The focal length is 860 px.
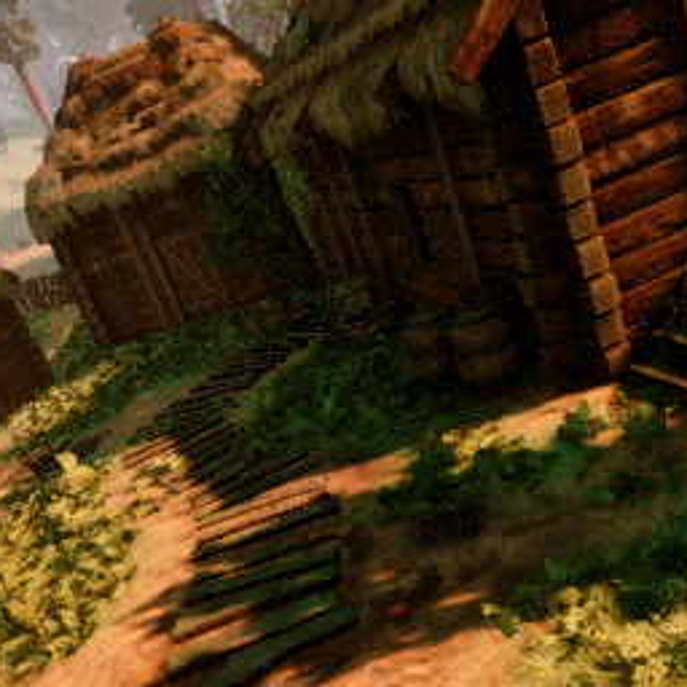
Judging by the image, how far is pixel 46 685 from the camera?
22.7ft

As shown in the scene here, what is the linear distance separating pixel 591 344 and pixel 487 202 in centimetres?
215

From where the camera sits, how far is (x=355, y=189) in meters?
14.4

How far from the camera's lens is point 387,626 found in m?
5.97

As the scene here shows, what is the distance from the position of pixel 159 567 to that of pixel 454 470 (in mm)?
3126

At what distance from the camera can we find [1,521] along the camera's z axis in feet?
41.2

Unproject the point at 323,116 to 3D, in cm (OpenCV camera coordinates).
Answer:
(-29, -318, 1335)

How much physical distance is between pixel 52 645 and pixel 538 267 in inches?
232

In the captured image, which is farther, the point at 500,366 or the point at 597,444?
the point at 500,366

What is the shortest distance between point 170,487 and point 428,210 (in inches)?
197

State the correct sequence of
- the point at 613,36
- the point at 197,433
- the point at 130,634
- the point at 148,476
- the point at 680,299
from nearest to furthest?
the point at 130,634, the point at 613,36, the point at 680,299, the point at 148,476, the point at 197,433

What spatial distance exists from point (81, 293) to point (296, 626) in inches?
700

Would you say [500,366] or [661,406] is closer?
[661,406]

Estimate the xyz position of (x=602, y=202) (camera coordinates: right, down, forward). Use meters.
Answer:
(2.58, -1.33, 8.92)

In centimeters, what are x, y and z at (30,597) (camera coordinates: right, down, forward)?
(-318, 260, 844)

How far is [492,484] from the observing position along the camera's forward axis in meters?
7.56

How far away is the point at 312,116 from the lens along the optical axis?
45.6 feet

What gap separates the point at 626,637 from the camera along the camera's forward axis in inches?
178

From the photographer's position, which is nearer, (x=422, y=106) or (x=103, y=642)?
(x=103, y=642)

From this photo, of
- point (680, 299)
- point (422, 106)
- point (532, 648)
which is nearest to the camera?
point (532, 648)

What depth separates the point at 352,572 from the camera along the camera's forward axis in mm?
6952

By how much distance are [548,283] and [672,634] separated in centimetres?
493

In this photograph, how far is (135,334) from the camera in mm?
22937
